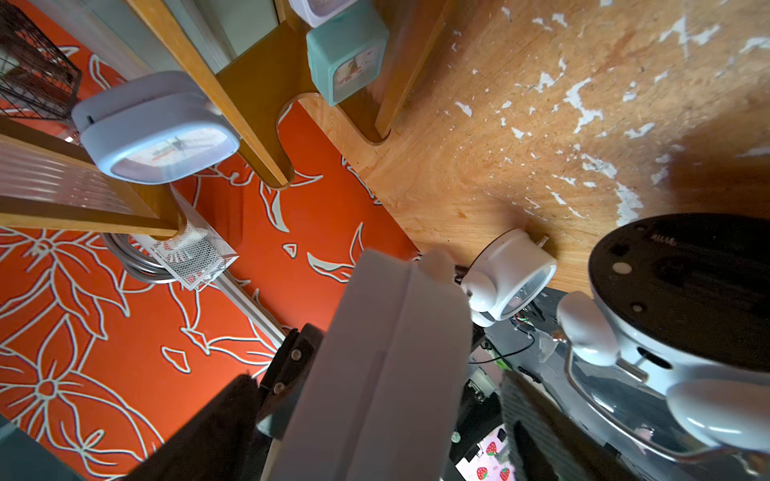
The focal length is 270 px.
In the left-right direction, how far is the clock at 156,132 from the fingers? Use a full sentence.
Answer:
The side offset from the fingertips to the clock at 156,132 works out to 0.148 m left.
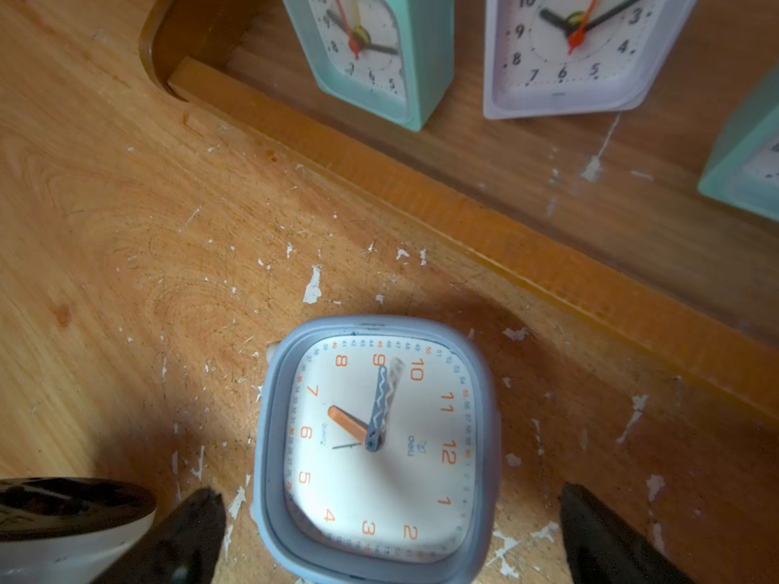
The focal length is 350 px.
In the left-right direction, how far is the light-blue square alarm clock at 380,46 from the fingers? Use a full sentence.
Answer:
The side offset from the fingertips to the light-blue square alarm clock at 380,46 works out to 0.004 m left.
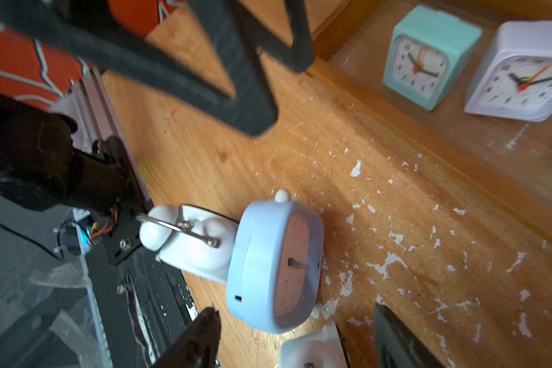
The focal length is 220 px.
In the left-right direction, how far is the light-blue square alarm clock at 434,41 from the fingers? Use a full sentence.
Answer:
The side offset from the fingertips to the light-blue square alarm clock at 434,41 works out to 0.109 m right.
